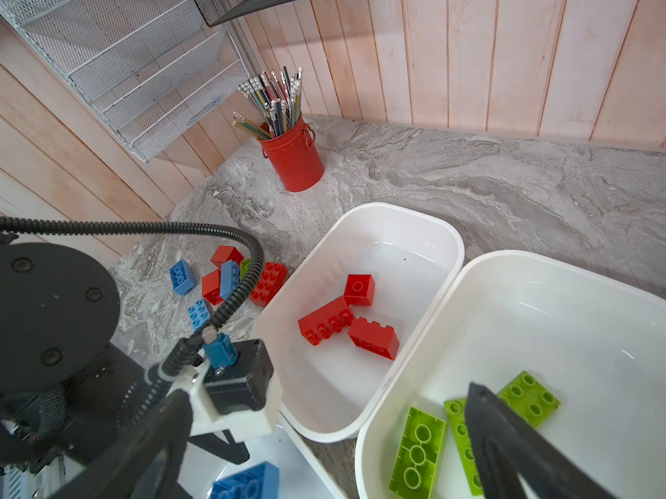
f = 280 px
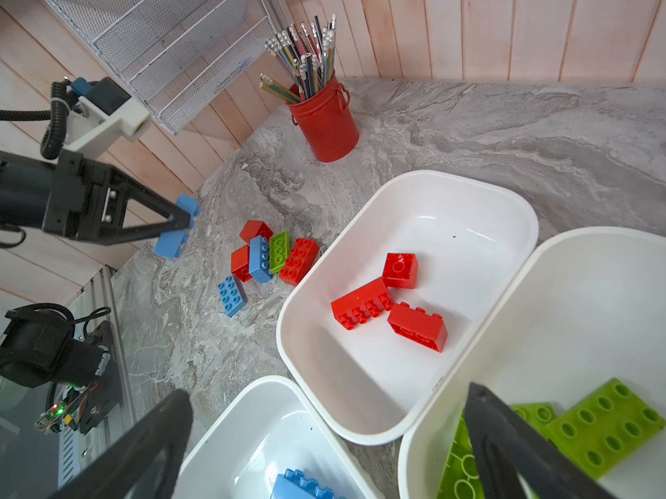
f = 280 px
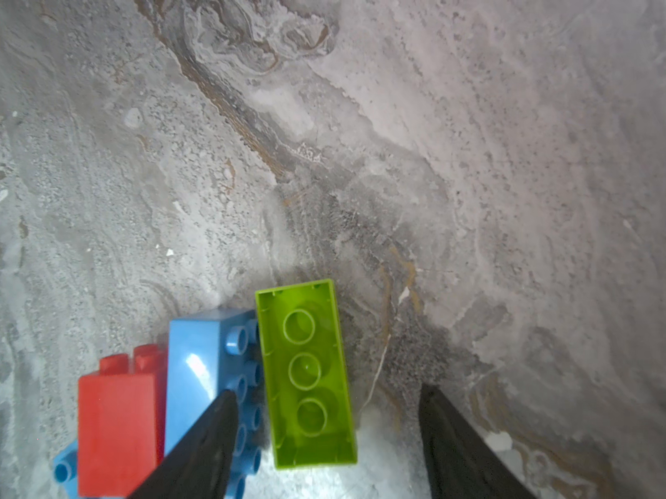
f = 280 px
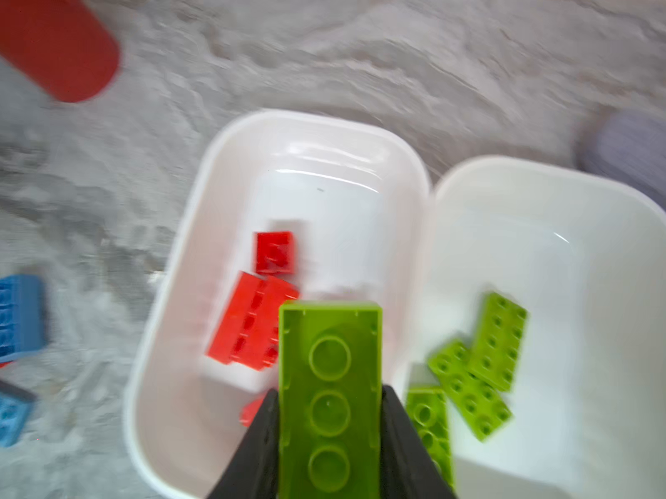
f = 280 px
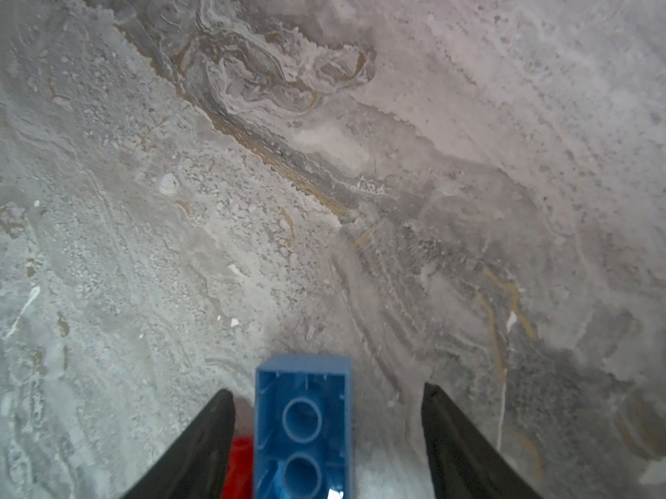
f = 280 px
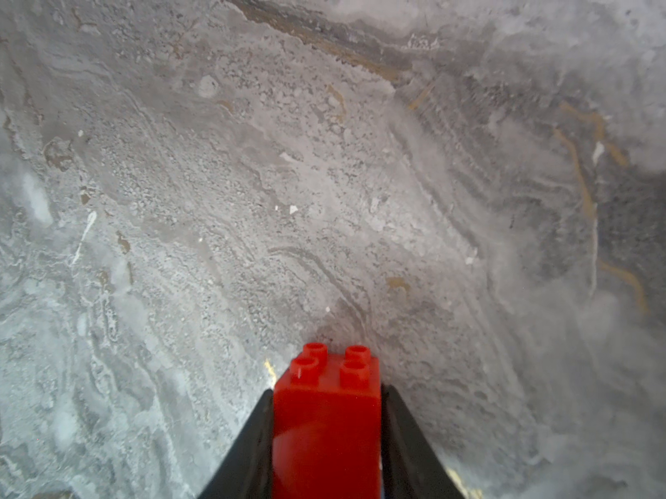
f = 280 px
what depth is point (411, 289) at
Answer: 4.3 inches
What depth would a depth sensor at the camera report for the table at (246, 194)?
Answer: 4.8 inches
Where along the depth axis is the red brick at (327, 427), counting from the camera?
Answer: 3.1 inches
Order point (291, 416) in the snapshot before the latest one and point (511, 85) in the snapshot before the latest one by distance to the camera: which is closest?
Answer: point (291, 416) in the snapshot before the latest one
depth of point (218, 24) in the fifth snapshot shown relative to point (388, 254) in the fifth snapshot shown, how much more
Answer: 0.9 inches
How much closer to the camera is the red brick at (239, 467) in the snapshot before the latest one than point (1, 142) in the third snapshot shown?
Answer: 1.9 inches
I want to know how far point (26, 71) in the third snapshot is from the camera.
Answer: 6.0 inches
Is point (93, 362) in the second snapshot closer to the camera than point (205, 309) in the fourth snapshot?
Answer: no
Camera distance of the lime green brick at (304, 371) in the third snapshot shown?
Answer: 4.4 inches
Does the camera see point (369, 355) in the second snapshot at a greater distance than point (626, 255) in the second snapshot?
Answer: yes
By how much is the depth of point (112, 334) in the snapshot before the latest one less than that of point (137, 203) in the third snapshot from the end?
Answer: 5.4 inches
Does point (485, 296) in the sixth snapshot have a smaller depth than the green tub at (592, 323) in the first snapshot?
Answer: yes
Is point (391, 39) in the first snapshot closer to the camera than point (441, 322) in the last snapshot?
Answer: no
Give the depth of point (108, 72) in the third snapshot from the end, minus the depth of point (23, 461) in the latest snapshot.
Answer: 5.7 inches
